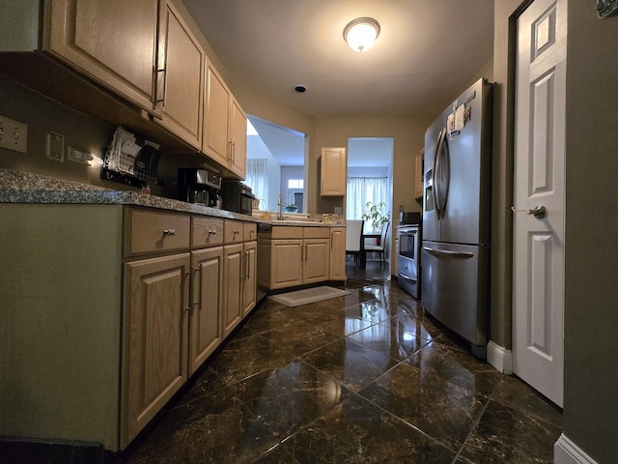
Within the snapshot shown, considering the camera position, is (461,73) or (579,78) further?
(461,73)

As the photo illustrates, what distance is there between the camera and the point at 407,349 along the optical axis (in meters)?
1.54

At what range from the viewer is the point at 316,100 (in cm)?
348

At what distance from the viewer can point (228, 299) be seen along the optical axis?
58.3 inches

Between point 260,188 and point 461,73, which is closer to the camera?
point 461,73

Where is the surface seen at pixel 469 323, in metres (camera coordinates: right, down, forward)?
(1.00, 0.57, 1.48)

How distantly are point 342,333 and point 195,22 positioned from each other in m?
2.98

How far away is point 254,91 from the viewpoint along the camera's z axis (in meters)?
3.27

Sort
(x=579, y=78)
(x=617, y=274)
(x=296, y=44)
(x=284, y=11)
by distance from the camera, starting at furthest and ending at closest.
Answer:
(x=296, y=44)
(x=284, y=11)
(x=579, y=78)
(x=617, y=274)

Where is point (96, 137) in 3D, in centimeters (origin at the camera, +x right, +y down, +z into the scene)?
(-109, -48, 122)

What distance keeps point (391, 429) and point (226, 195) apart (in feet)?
7.05

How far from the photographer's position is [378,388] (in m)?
1.13

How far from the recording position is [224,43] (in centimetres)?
245

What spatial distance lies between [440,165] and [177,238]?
6.24ft

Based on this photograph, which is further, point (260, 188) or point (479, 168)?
point (260, 188)

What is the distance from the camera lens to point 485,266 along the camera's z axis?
4.75ft

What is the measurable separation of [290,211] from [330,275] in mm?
1316

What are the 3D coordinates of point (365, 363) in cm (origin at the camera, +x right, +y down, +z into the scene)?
(32, 74, 135)

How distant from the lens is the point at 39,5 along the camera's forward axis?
0.73m

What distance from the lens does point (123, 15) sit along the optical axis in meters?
1.02

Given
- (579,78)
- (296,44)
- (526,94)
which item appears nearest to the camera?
(579,78)

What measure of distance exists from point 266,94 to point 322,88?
0.80 metres

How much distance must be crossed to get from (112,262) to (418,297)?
9.09ft
